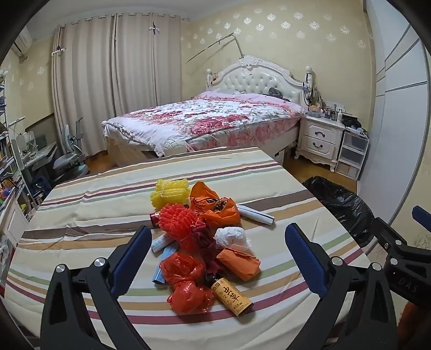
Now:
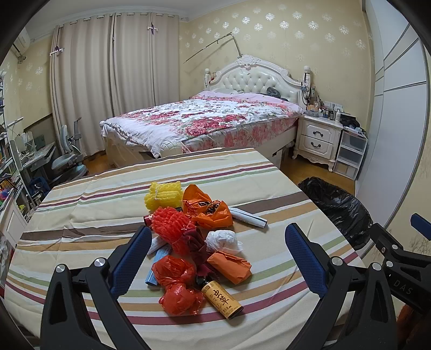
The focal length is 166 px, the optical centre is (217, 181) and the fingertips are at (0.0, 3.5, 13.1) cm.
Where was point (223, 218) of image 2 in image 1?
[231, 215]
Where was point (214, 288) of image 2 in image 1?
[223, 285]
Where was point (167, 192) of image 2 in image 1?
[173, 189]
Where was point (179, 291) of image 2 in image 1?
[188, 288]
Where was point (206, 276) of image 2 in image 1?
[216, 273]
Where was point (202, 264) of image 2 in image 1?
[211, 261]
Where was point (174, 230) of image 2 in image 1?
[182, 227]
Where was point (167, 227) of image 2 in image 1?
[176, 224]
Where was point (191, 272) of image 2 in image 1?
[201, 269]
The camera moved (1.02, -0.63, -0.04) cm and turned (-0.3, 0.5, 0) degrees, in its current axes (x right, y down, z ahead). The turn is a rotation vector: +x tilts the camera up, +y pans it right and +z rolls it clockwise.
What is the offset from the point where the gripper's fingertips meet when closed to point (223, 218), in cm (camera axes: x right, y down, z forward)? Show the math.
Same point in image 1: (231, 215)
Lens distortion: small
Corrected for the turn = (231, 215) rotated by (0.3, -0.5, 0) degrees = (230, 214)
Disparity in x = 230 - 223 = 7 px, too small to triangulate
Depth ≈ 24.5 cm
Right of the camera = (x - centre x) * depth / focal length = (223 - 217) * 24.5 / 166 = 0.9 cm
Down from the camera = (y - centre y) * depth / focal length = (218 - 181) * 24.5 / 166 = 5.5 cm
From the fingertips = (right, down, depth) - fingertips = (0.9, 5.5, 24.5) - (0.0, 3.5, 13.1) = (0.9, 2.0, 11.4) cm
Between the fingers? no
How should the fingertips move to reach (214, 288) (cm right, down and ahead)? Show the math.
Same point in image 1: (223, 285)
Lens distortion: too large to triangulate
Depth ≈ 16.2 cm
Right of the camera ≈ -0.5 cm
Down from the camera ≈ 12.4 cm
From the fingertips = (right, down, depth) - fingertips = (-0.5, 12.4, 16.2) - (0.0, 3.5, 13.1) = (-0.5, 8.9, 3.1) cm
Between the fingers? no
